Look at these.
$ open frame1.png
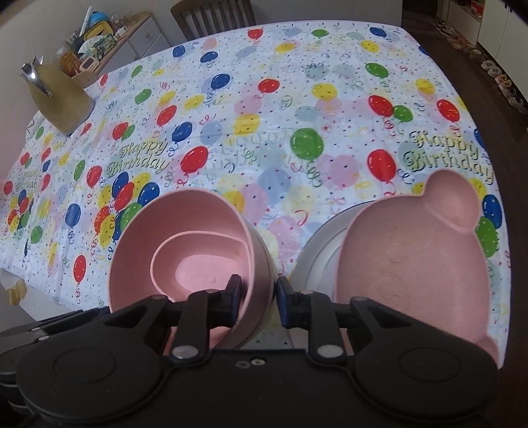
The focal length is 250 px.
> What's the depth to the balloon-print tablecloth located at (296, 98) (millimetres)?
Maybe 347 mm.
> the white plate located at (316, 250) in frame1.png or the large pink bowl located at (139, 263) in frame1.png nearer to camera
The large pink bowl is closer to the camera.
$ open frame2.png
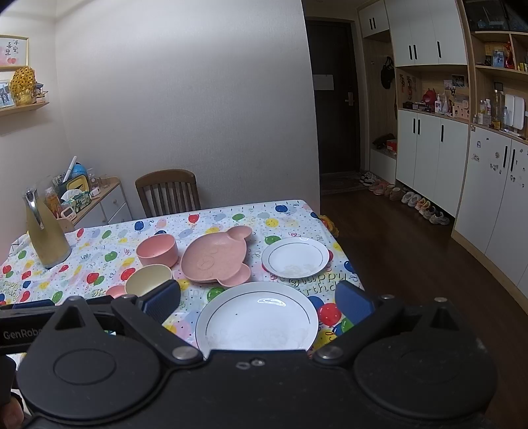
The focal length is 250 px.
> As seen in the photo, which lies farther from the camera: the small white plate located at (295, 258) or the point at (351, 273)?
The small white plate located at (295, 258) is farther.
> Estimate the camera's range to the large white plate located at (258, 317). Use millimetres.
Looks like 424 mm.
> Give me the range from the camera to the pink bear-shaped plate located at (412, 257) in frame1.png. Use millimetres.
It's 209 mm away.
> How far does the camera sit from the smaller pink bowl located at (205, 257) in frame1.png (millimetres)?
168 mm, roughly.
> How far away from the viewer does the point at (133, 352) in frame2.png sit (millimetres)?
It's roughly 51 mm from the lens.
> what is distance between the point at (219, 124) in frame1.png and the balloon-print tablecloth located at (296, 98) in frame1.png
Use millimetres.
Just about 129 mm.
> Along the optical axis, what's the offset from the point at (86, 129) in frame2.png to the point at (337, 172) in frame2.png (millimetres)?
Depth difference is 1943 mm.
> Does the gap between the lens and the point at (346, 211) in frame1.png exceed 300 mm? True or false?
false
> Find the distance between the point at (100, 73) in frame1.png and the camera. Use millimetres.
Close to 645 mm.
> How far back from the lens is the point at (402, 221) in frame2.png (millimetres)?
1995 mm from the camera.
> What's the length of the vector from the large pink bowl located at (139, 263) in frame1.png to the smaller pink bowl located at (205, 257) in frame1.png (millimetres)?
Around 47 mm, point to point.
